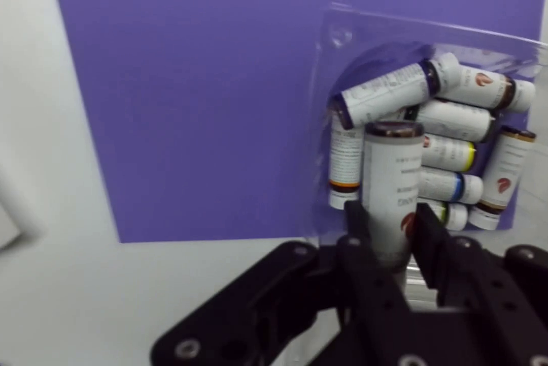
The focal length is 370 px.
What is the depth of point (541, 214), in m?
0.307
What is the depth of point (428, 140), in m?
0.259
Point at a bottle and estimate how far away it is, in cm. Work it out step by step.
Pixel: (404, 88)
Edges: (338, 114), (460, 66)
Apparent size = sqrt((460 - 338)^2 + (114 - 66)^2) = 131 px
Actual size: about 7.9 cm
Depth = focal length * actual size / apparent size = 370 * 7.9 / 131 = 22.3 cm
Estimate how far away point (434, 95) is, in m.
0.233
